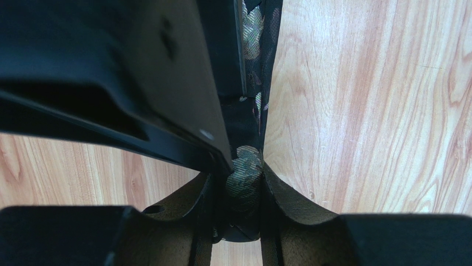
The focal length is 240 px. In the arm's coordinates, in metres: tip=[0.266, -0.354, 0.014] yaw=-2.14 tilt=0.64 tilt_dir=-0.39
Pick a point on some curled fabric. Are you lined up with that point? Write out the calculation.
Curled fabric: pixel (245, 109)
Where the gripper would land if lowered vertically: (238, 165)
Offset right in the picture ≈ 0.006 m
Offset up in the picture ≈ 0.039 m
Picture right, in the arm's axes = (cos(yaw), sin(yaw)) = (cos(-2.14), sin(-2.14)) = (-0.539, -0.842)
Picture up, in the arm's axes = (-sin(yaw), cos(yaw)) = (0.842, -0.539)
Move = offset right × picture right + offset up × picture up = 0.006 × (-0.539, -0.842) + 0.039 × (0.842, -0.539) = (0.030, -0.026) m
Target = tip + move = (0.266, -0.354) + (0.030, -0.026) = (0.296, -0.380) m
Distance to move = √(0.030² + (-0.026)²) = 0.040 m
Lined up (within 0.02 m)? 0.040 ≥ 0.02, so no
